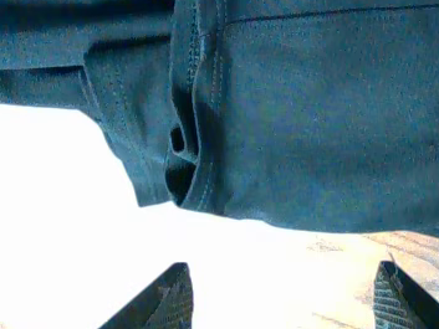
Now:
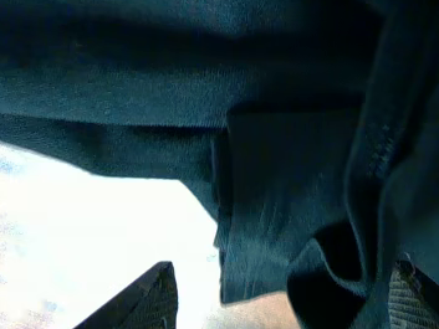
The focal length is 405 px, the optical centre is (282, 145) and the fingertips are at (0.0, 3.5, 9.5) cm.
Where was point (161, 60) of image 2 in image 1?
[38, 23]
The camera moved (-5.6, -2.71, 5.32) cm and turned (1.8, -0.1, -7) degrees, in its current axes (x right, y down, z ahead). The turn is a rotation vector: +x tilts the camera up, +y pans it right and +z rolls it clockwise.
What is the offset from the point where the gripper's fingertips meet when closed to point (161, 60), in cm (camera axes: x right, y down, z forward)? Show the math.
Match in image 1: (38, 23)
Lens distortion: small
Corrected for the turn = (38, 23) rotated by (-1.8, 0.1, 7) degrees = (57, 8)
Shift in x = 57 - 161 = -104 px
Pixels from centre = 57 - 282 = -225 px
Depth = (focal length · move right - pixels from centre · move ahead) / shift = (405 · (-5.6) - (-225) · 5.32) / (-104) = (-2268 - (-1197)) / (-104) = -1071 / (-104) = 10.3 cm
Right of the camera = (x - centre x) · depth / focal length = (161 - 282) · 10.3 / 405 = -3.1 cm
Down from the camera = (y - centre y) · depth / focal length = (60 - 145) · 10.3 / 405 = -2.2 cm
Offset = (right, down, depth) - fingertips = (-3.1, -2.2, 10.3) - (0.0, 3.5, 9.5) = (-3.1, -5.7, 0.8) cm
Between the fingers? no
